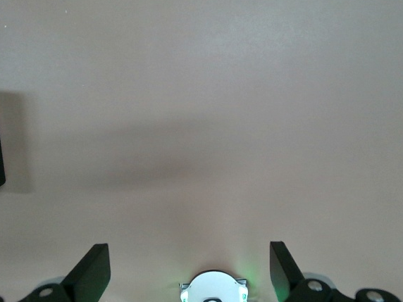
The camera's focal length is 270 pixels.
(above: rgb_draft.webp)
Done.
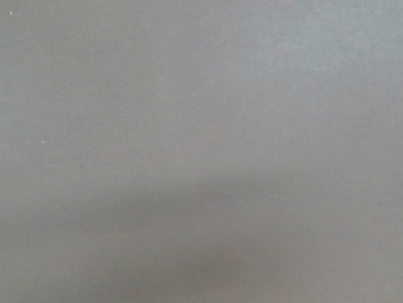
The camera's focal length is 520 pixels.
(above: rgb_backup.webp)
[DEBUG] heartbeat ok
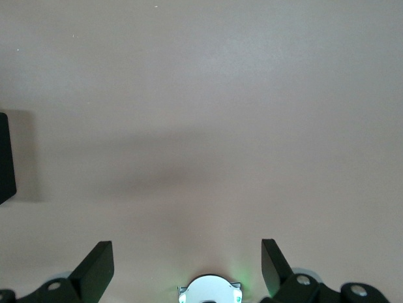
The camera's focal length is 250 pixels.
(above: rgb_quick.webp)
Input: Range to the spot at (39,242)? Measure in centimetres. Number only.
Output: 73.1
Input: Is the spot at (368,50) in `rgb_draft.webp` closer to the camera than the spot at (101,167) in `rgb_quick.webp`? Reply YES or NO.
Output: YES
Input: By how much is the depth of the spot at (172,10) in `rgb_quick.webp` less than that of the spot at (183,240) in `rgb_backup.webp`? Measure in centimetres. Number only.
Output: 9.1
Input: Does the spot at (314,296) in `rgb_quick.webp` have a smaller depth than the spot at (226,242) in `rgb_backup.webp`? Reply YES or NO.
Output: YES
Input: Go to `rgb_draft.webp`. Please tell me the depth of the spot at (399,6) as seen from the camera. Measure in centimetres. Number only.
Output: 55.3
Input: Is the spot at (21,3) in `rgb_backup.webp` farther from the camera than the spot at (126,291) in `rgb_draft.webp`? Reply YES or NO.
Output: NO
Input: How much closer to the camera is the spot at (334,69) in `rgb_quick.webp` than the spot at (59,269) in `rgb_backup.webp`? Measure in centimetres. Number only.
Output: 10.0
